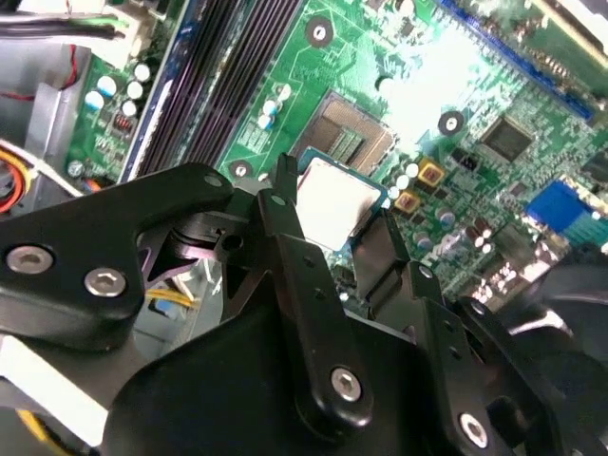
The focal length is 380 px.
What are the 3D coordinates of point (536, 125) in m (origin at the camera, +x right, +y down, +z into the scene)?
(0.113, -0.048, 0.180)

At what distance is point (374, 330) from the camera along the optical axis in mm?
88

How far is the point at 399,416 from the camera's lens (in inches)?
2.77

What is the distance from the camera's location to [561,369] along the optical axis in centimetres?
14.1

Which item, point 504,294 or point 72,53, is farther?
point 504,294

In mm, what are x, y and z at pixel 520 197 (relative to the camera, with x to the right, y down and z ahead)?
(117, -16, 201)

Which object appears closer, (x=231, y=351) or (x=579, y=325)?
(x=231, y=351)

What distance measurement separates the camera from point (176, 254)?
0.337ft

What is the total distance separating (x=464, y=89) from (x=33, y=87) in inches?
8.18

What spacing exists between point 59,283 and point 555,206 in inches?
8.35

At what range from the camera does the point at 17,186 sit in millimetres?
173

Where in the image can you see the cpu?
(336, 199)

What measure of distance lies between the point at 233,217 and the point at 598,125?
18.4cm

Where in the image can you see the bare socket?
(352, 139)

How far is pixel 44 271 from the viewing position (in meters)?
0.062

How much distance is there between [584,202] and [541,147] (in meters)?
0.040

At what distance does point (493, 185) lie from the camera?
19.8cm

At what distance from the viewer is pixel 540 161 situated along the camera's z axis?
190 millimetres

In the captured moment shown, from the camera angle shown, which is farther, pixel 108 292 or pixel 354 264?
pixel 354 264
